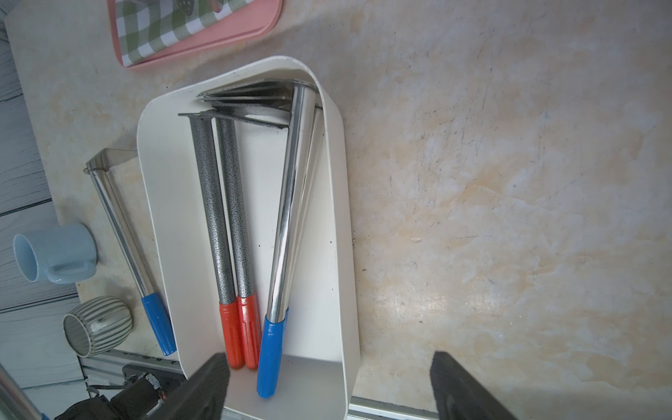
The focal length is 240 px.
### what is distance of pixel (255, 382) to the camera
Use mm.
327 mm

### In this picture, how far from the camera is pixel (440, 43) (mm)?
223 mm

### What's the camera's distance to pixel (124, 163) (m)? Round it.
0.42 m

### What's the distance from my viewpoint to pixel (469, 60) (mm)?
217 mm

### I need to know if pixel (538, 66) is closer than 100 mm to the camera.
no

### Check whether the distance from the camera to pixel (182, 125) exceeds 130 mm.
yes

